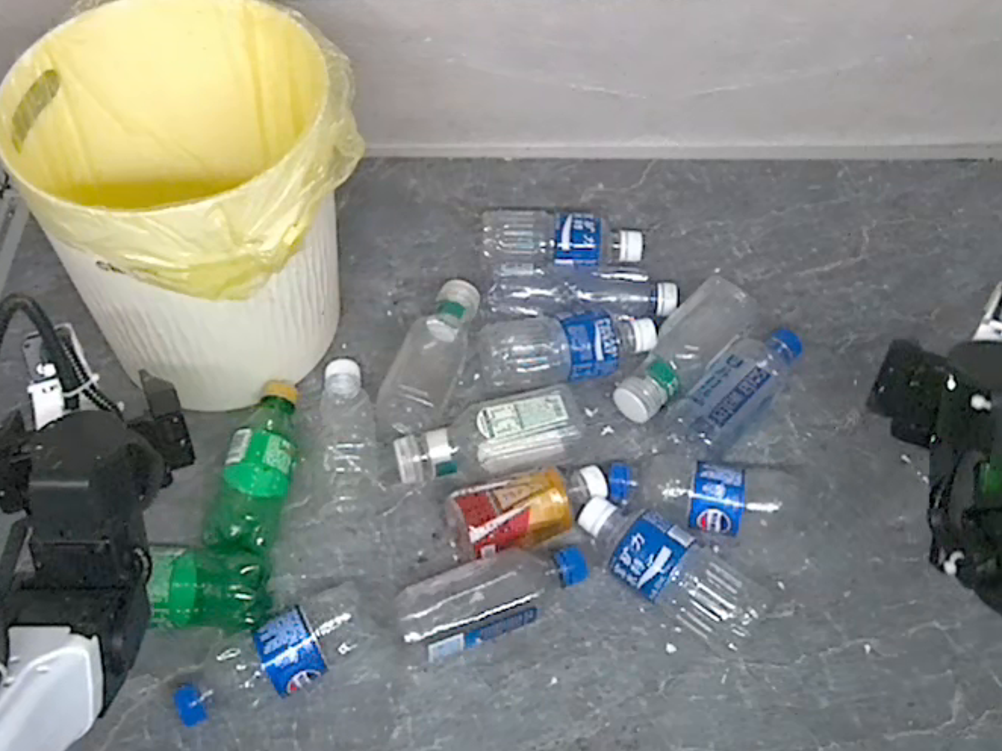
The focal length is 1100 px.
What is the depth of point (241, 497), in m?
0.915
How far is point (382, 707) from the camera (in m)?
0.855
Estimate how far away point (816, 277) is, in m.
1.131
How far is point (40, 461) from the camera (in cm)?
65.1
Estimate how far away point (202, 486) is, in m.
0.972
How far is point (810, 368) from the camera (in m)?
1.054
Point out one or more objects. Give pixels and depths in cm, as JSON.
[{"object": "Pepsi bottle blue cap", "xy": [289, 650], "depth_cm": 82.7}, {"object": "soda water bottle blue cap", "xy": [743, 379], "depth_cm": 98.2}, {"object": "yellow plastic bin liner", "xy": [194, 137], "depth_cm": 103.3}, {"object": "slim clear bottle white cap", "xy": [353, 485], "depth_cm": 97.3}, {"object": "Pocari Sweat clear bottle", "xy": [535, 349], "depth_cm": 105.4}]
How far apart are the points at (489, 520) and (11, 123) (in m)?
0.497
